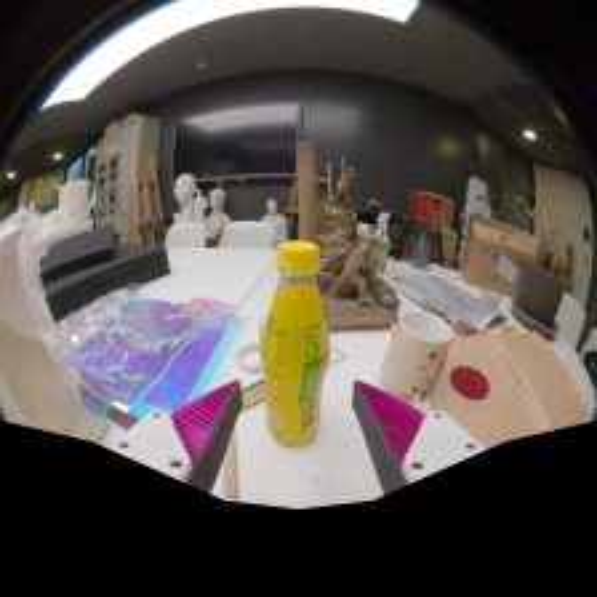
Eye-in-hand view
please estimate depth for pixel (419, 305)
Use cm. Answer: 59.5
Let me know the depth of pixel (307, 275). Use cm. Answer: 16.7
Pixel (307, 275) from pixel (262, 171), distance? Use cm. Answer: 237.0
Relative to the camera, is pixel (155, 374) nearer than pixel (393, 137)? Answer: yes
